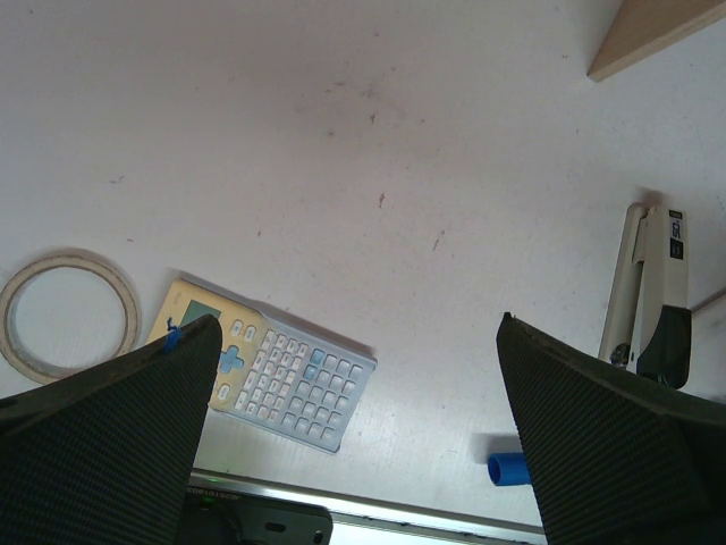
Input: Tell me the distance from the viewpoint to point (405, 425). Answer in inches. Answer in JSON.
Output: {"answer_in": 14.3}
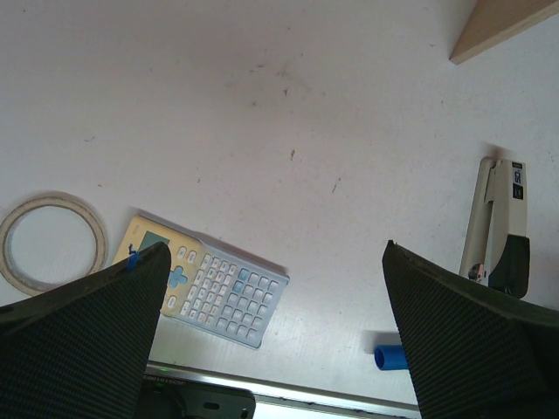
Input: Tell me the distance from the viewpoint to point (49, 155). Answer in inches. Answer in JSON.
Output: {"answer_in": 12.2}
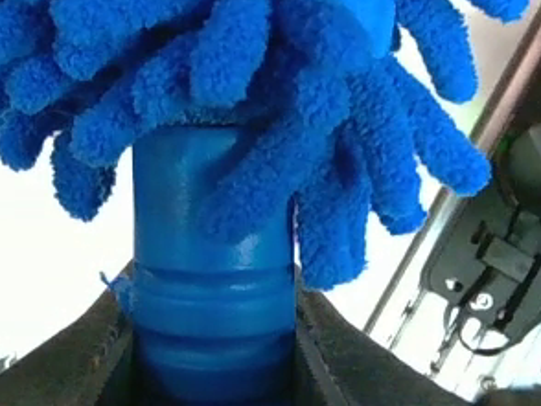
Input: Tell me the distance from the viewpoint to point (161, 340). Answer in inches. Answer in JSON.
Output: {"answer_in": 4.2}
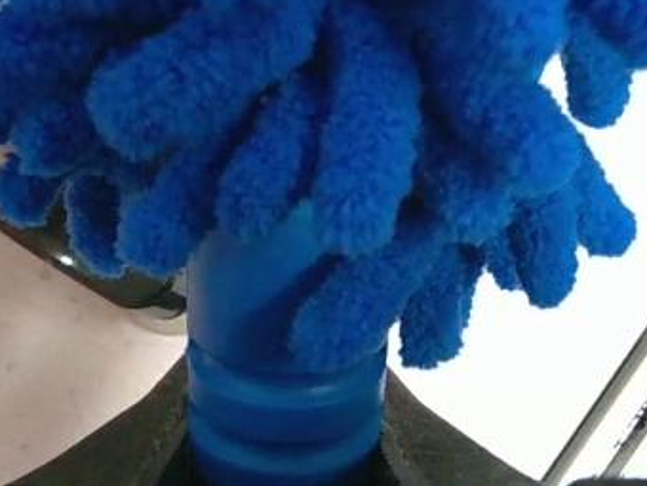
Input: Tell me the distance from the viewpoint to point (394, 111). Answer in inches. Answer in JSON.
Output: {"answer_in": 3.0}
